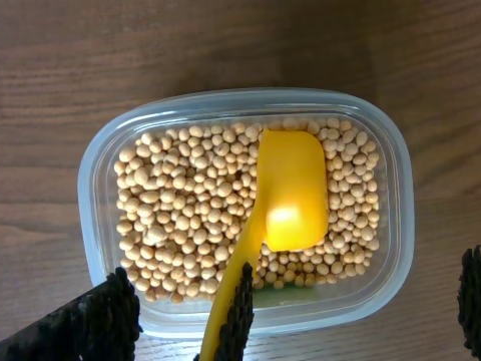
Prompt: Is the yellow scoop @ [286, 222] inside 10 cm of the manipulator's finger tips? Return a boolean.
Response: true

Prompt: In the wrist camera's image, what's the vertical gap between the bowl @ [293, 309] and the gripper's pointing direction? A rough figure will do.
Response: 6 cm down

Prompt: By how much should the gripper move forward to bring its tips level with the bowl @ [293, 309]? A rough figure will do.
Response: 5 cm

